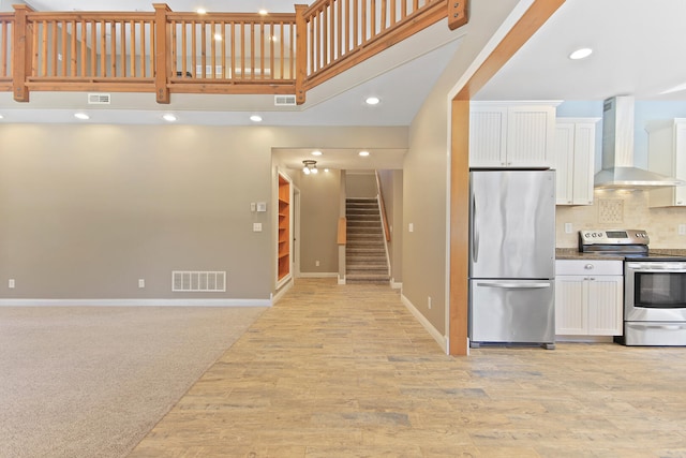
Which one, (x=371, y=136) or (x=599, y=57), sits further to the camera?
(x=371, y=136)

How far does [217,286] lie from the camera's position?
4.59 metres

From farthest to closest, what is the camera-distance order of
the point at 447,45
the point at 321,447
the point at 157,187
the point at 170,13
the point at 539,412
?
the point at 157,187 → the point at 170,13 → the point at 447,45 → the point at 539,412 → the point at 321,447

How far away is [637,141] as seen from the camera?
3650 millimetres

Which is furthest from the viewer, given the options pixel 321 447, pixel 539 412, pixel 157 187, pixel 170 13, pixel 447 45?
pixel 157 187

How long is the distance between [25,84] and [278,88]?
3.07 m

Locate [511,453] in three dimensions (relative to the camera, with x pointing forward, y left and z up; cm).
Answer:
(164, -88, -117)

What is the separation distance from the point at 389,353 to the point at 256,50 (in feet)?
17.9

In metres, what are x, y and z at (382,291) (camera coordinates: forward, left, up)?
(5.75, -0.72, -1.14)

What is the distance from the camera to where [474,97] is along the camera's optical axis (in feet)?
10.1

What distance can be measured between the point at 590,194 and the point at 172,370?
4411mm

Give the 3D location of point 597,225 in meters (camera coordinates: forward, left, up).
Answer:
(3.66, -2.98, 0.04)

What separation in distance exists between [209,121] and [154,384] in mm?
3435

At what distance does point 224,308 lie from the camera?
4.46 metres

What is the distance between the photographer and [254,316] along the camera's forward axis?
4.06 meters

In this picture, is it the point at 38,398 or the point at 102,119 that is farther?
the point at 102,119

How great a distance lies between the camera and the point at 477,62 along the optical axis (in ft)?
7.32

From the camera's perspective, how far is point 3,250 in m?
4.52

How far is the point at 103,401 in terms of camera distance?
2086 mm

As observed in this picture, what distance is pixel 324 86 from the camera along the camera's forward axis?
3.52m

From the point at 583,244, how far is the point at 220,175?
15.7ft

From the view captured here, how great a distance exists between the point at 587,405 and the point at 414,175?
2.88 metres

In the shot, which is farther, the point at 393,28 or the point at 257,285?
the point at 257,285
